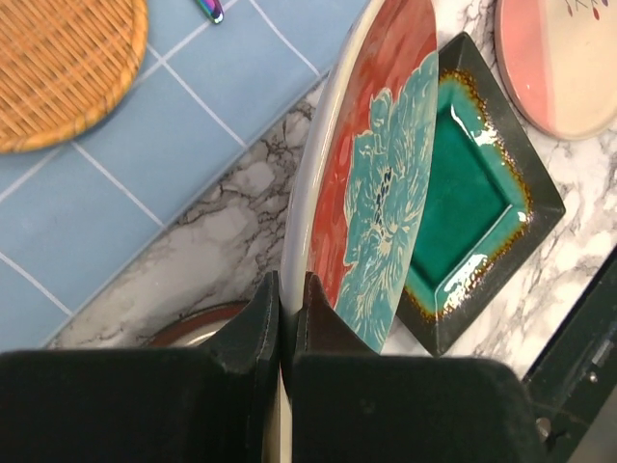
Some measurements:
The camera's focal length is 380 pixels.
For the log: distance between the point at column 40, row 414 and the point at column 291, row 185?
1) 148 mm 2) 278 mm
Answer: 2)
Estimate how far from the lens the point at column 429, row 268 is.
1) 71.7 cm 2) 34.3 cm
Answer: 2)
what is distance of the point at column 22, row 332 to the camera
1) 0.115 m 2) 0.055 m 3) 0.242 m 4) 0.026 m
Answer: 3)
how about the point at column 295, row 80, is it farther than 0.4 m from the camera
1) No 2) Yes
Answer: 1)
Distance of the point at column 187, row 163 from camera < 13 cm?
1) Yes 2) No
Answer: 2)
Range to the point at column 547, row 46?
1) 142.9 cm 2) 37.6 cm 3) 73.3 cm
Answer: 2)
